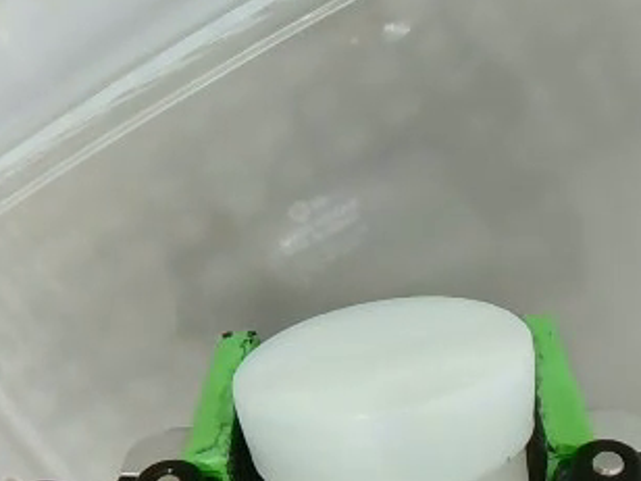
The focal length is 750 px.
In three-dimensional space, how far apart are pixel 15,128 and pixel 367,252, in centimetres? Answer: Roughly 9.1 cm
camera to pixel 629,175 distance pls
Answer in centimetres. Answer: Roughly 14.9 cm
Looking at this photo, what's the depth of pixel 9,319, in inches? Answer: Roughly 6.6 in
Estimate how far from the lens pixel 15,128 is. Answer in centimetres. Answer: Roughly 7.9 cm
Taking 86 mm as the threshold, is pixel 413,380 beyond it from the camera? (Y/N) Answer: Y
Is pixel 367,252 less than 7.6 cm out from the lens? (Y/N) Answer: N
